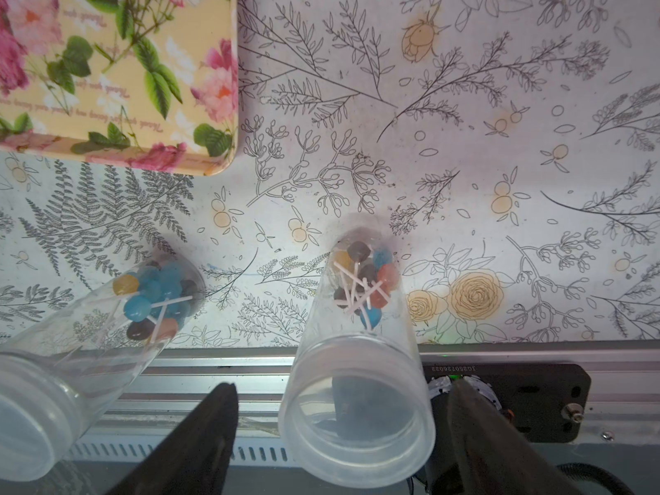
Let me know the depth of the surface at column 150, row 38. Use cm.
Maybe 16.9 centimeters.
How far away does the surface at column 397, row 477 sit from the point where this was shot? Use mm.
It's 108 millimeters away.
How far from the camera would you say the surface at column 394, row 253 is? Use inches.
The depth is 7.9 inches.
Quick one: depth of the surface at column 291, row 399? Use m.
0.106 meters from the camera.
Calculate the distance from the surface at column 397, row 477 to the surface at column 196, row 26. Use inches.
I'd say 9.3 inches.
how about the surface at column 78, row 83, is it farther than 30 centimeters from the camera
no
